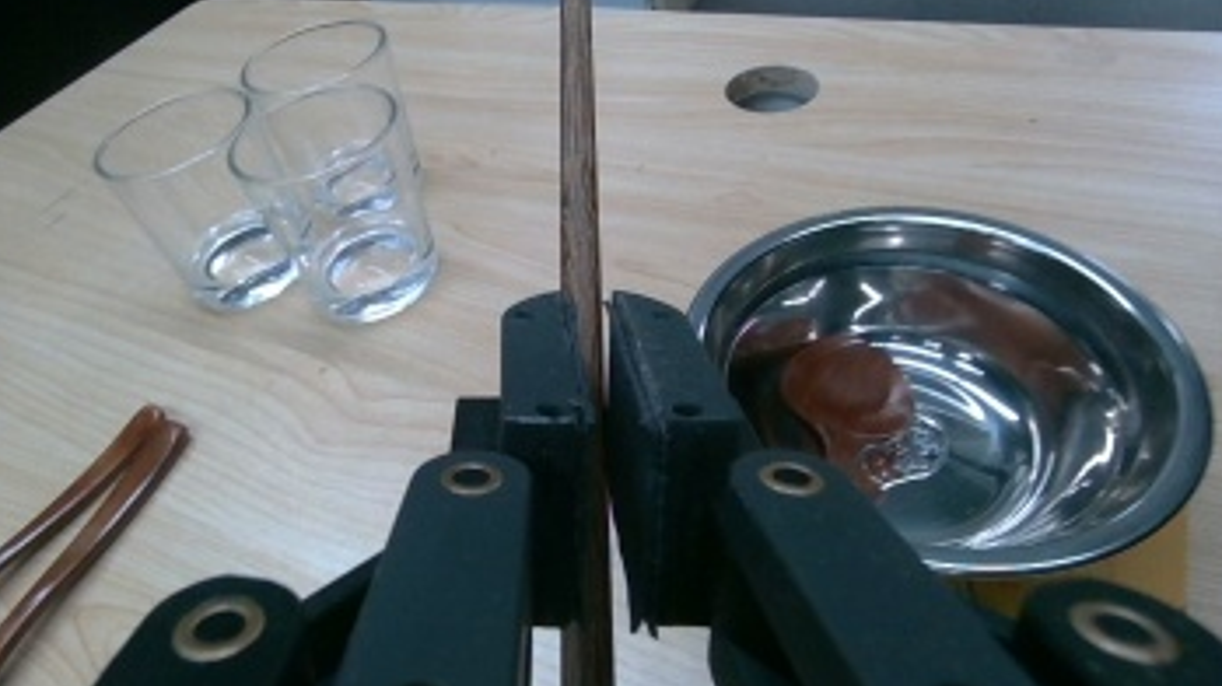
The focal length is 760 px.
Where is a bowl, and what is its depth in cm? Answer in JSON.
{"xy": [1041, 463], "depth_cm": 22.8}
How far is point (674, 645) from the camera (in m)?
0.225
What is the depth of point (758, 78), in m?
0.433
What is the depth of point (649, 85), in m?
0.448
